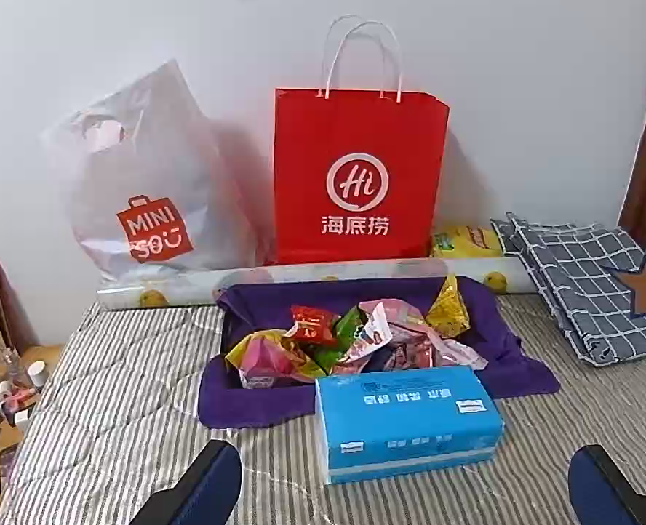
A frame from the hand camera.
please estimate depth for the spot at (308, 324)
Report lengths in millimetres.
458 mm.
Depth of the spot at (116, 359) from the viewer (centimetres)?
51.3 cm.
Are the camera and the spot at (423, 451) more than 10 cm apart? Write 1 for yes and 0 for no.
1
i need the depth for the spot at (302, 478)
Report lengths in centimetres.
36.4 cm.
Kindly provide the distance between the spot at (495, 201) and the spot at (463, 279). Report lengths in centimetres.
22.6 cm.
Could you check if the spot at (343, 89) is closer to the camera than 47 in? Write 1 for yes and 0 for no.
1
